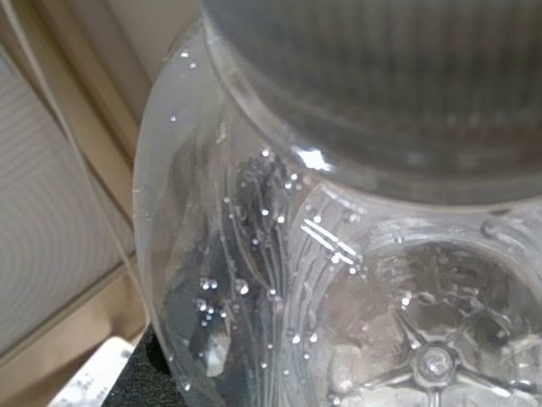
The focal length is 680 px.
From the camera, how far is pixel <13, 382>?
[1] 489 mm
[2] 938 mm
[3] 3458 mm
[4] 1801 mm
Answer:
2
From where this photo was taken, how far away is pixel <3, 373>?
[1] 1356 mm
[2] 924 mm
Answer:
2
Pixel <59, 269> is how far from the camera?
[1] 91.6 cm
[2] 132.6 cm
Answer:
1
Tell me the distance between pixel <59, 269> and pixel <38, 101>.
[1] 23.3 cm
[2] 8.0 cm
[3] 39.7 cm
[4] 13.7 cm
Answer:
1
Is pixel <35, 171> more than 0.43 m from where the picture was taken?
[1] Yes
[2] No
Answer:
1
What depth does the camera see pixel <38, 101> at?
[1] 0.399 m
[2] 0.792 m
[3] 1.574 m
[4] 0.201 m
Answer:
2
